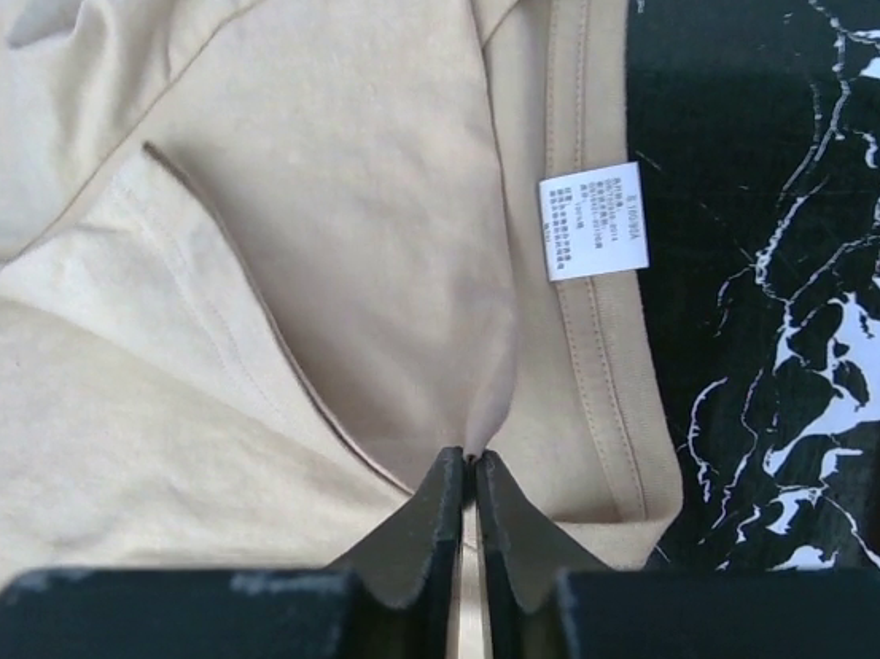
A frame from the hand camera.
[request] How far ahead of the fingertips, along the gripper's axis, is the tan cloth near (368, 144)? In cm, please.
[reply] approximately 10.4 centimetres
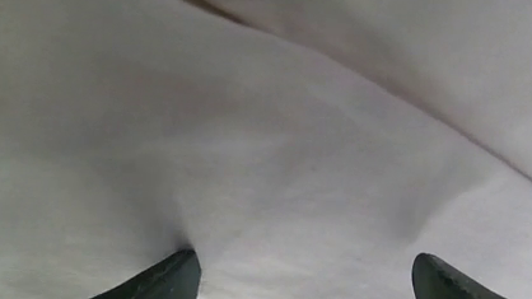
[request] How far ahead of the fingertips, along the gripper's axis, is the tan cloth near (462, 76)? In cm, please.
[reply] approximately 2.6 centimetres
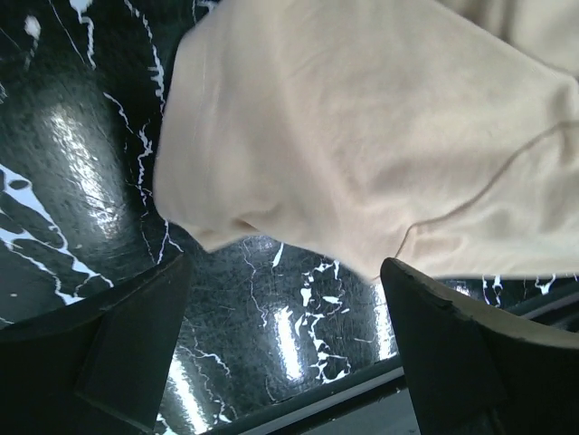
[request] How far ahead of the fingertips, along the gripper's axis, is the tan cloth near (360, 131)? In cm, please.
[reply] approximately 7.9 centimetres
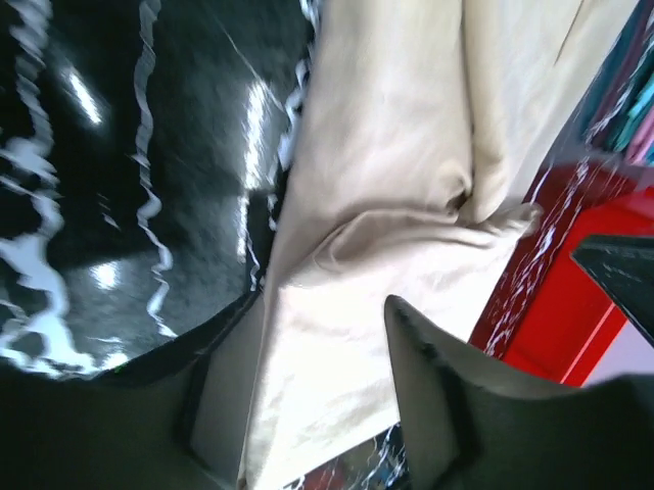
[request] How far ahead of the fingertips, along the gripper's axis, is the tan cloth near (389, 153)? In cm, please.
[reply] approximately 7.1 centimetres
